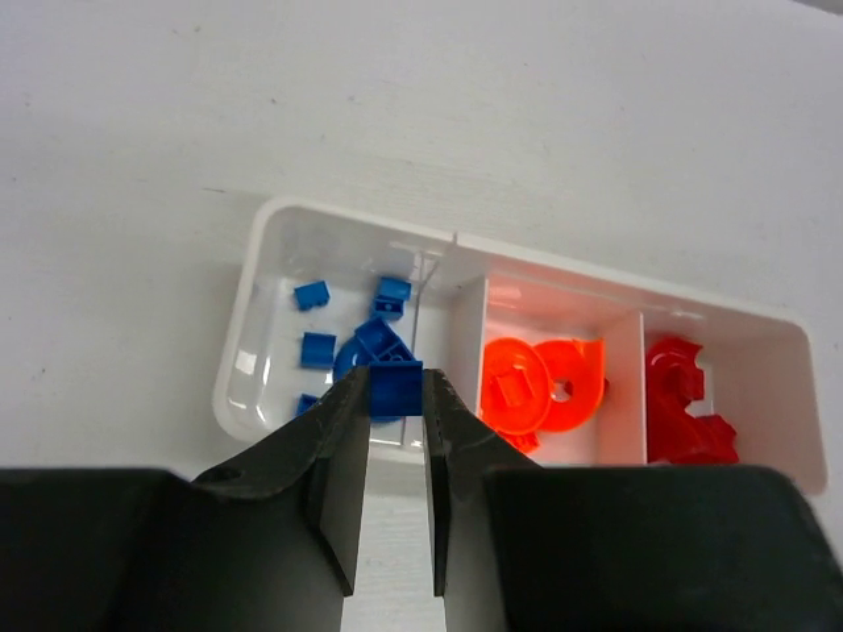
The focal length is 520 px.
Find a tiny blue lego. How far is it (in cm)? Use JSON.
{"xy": [393, 381], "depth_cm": 15.3}
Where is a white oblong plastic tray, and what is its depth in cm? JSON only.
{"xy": [481, 290], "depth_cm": 24.6}
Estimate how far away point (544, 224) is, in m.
0.32
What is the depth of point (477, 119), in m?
0.32
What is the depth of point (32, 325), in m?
0.23
